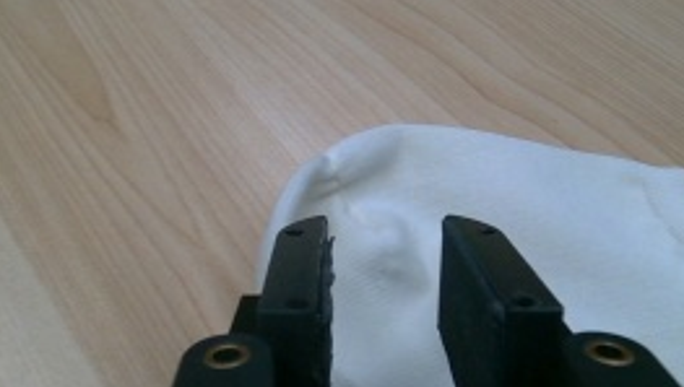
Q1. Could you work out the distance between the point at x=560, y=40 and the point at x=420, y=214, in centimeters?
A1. 10.6 cm

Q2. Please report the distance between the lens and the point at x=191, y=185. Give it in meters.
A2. 0.162 m

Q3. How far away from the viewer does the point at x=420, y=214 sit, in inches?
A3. 6.1 in

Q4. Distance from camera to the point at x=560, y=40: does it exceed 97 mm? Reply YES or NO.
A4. YES

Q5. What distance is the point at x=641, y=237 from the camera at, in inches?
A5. 6.4 in

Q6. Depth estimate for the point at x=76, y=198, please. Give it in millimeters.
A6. 156 mm

